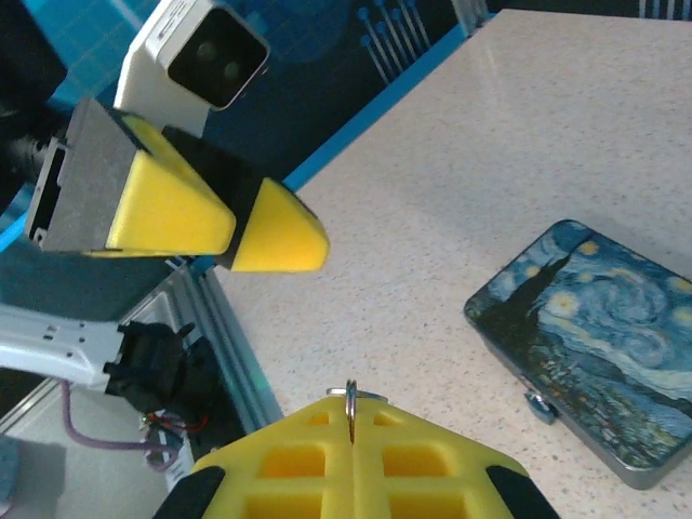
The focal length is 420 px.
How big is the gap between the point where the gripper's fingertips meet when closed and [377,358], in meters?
0.390

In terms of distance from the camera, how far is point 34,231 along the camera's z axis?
167 millimetres

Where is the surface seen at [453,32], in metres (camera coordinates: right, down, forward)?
(0.208, -0.454, 0.825)

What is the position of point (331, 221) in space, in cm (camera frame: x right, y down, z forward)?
(-2.5, -6.6, 65.6)

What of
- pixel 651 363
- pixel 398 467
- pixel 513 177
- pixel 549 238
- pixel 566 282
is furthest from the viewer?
pixel 513 177

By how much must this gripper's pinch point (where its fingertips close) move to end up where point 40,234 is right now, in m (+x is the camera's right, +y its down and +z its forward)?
(-0.120, -0.046, 0.069)

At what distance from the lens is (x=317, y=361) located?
20.29 inches

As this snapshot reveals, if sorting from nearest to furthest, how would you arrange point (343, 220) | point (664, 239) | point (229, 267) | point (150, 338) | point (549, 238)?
point (229, 267)
point (549, 238)
point (664, 239)
point (150, 338)
point (343, 220)

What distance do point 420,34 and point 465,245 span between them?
515 millimetres

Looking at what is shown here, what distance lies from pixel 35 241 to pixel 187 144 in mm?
82

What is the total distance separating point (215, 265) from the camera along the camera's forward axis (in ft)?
2.470

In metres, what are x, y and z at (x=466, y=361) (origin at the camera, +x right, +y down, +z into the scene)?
(0.119, 0.098, 0.422)

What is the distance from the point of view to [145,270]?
769mm

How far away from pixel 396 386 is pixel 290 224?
0.276 metres

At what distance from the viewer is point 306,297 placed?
58.6 centimetres

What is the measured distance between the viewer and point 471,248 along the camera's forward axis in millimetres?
498

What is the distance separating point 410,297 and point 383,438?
17.08 inches

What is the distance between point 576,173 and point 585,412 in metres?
0.305

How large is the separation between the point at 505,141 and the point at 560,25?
252 millimetres

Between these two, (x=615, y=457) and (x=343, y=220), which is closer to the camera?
(x=615, y=457)

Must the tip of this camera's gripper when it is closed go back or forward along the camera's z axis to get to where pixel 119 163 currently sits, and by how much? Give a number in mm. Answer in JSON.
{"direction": "forward", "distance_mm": 49}

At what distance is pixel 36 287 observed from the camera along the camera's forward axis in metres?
0.687

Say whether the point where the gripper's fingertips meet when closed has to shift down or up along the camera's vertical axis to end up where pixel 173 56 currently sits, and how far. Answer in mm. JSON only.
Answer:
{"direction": "up", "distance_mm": 127}

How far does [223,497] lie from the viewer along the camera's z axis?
5.7cm

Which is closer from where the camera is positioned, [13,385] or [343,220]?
[343,220]

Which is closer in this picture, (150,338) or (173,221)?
(173,221)

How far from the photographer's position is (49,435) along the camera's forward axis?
696mm
